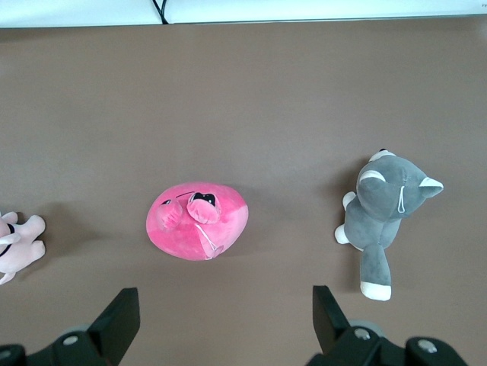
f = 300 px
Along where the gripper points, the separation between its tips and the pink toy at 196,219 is 0.298 meters.
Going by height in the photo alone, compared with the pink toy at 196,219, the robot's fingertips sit lower.
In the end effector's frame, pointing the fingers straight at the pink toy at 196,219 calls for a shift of 0.063 meters to the left and 0.029 meters down.
